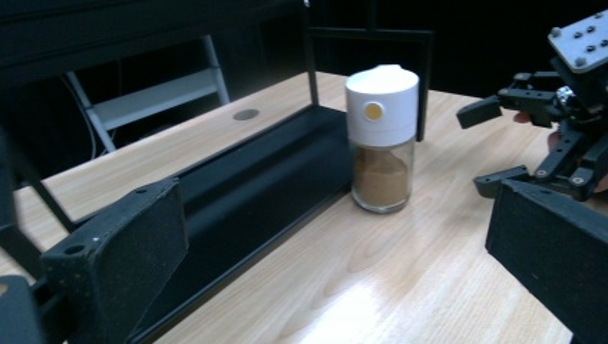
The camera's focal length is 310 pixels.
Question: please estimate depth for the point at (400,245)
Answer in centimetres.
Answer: 24.6

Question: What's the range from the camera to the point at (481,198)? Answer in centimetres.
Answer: 27.6

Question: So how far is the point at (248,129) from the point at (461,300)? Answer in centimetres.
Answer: 34.6

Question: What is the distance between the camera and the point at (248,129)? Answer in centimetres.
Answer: 45.6

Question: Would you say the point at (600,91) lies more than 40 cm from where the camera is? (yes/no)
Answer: no

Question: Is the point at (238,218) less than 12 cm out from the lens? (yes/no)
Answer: no

